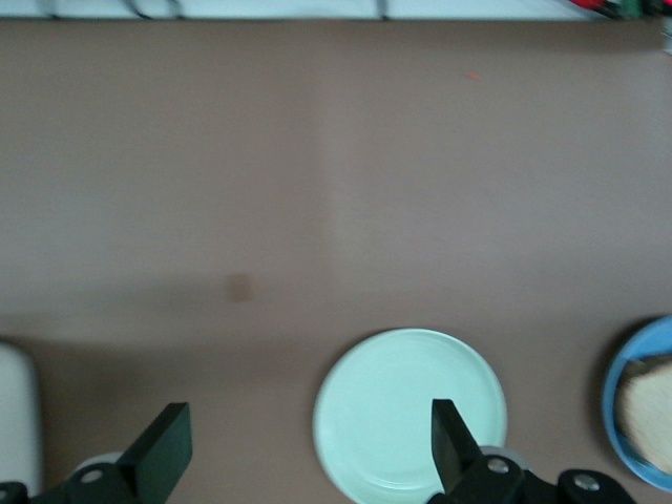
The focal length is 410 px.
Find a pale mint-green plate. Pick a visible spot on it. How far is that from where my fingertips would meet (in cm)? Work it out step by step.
Where the fingertips would meet: at (313, 410), depth ≈ 16.4 cm
Pale mint-green plate: at (372, 417), depth ≈ 43.8 cm
Ahead = object depth - fingertip depth = 43.8 - 16.4 = 27.4 cm
Right of the fingertips ≈ 4.6 cm
Down from the fingertips ≈ 11.1 cm
Distance = √(ahead² + right² + down²) = √(27.4² + 4.6² + 11.1²) = 29.9 cm
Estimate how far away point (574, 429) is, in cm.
46.0
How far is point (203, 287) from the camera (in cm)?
43.2
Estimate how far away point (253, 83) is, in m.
0.432
